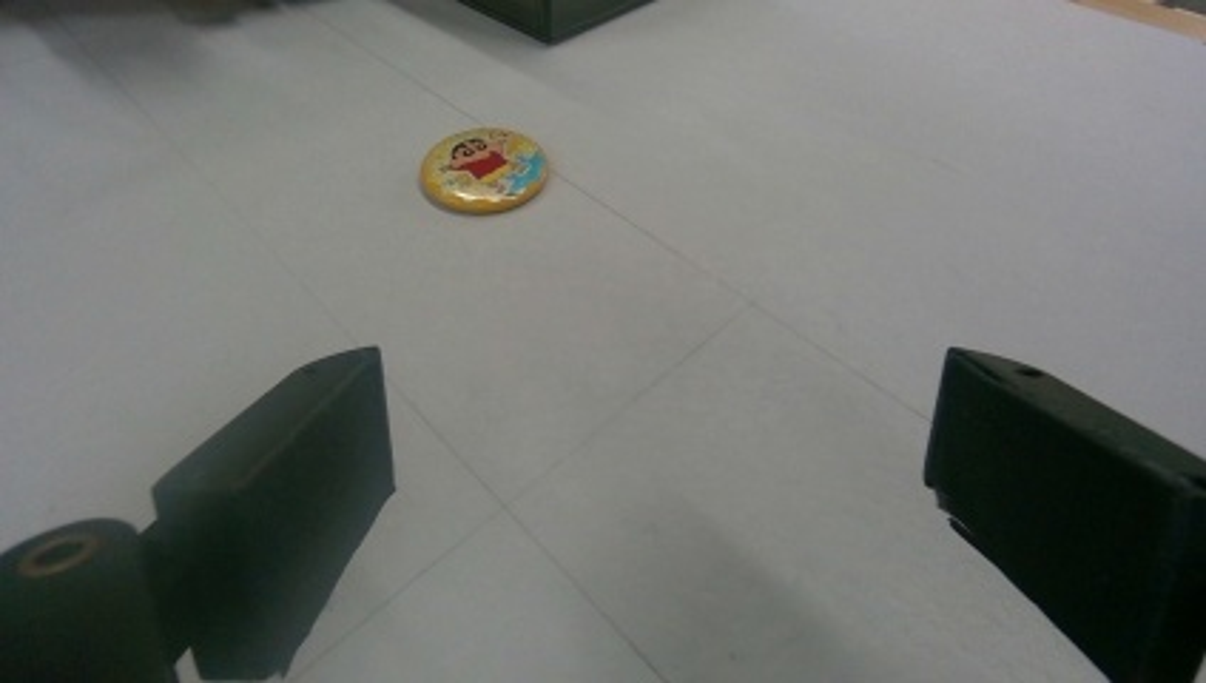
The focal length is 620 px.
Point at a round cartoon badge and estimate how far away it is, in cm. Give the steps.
Pixel: (484, 175)
Edge pixels: (422, 170), (547, 170)
Size in pixels = 547 - 422 = 125 px
True size ≈ 4.3 cm
Distance = focal length * true size / size in pixels = 620 * 4.3 / 125 = 21.3 cm
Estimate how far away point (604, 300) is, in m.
0.183
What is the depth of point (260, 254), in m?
0.192
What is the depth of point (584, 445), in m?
0.152
